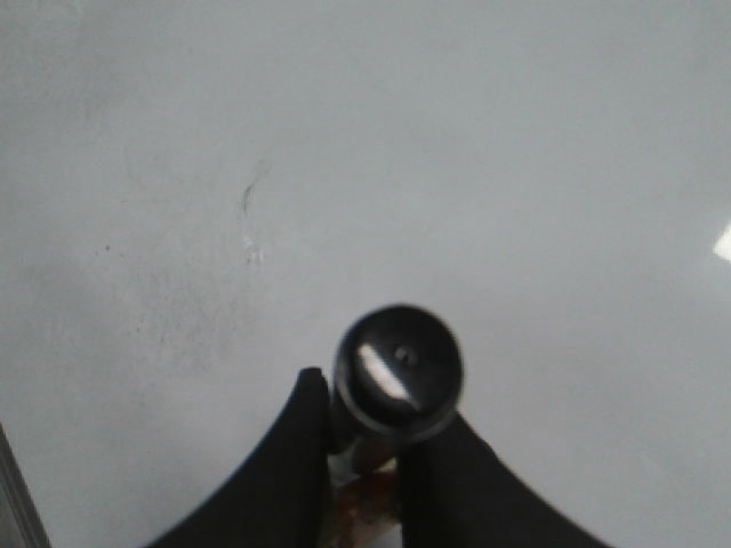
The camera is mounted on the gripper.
How far is point [102, 215] from me, looking through this camera, in m?
About 0.244m from the camera.
How far is point [243, 502] from me, looking through this camera, in m?
About 0.070m from the camera.
How far is point [340, 239] from me, looking through this camera, in m?
About 0.211m from the camera.
How far is point [409, 502] from me, looking through this camera, in m?
About 0.099m from the camera.
How far is point [651, 22] from me, looking through this camera, in m?
About 0.218m from the camera.
How far is point [42, 283] from me, looking through this camera, in m?
About 0.239m from the camera.
What's the camera's distance to point [345, 474], in m?
The depth is 0.106m.
how far point [409, 502] from point [651, 22]
Give it in m.
It comes to 0.206m.
